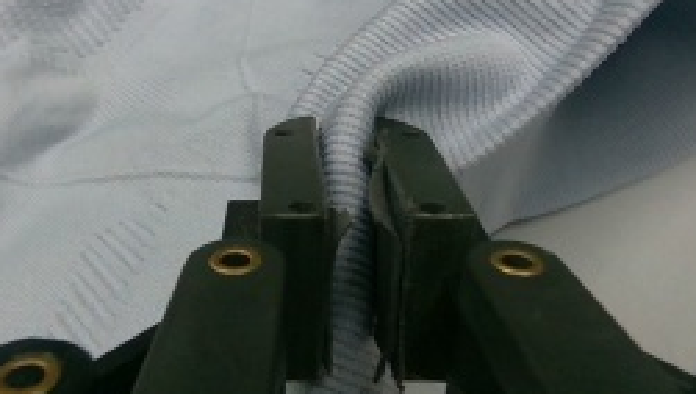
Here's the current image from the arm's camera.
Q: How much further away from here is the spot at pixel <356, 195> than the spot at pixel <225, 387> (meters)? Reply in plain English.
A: The gap is 0.044 m.
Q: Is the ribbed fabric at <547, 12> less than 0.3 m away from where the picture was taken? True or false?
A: true
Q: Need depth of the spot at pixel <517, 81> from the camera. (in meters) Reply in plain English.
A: Roughly 0.119 m.
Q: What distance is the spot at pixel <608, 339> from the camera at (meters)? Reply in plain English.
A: 0.065 m or so.
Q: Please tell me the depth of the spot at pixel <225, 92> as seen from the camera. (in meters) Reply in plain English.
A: Roughly 0.207 m.
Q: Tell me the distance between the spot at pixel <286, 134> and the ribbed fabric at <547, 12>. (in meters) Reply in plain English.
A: Around 0.059 m, point to point.
